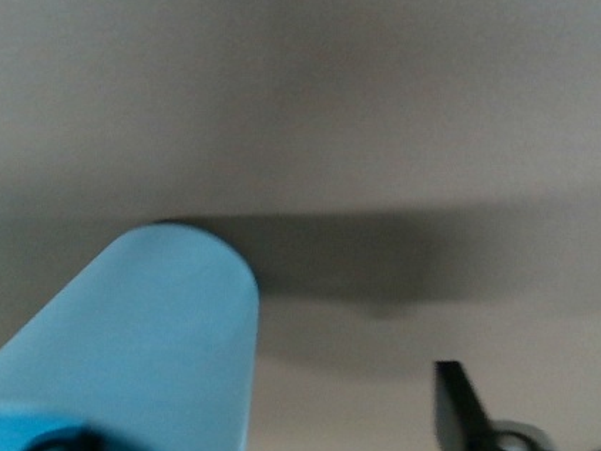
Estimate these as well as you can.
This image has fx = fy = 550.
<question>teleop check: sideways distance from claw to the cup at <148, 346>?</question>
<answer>left by 0.035 metres</answer>
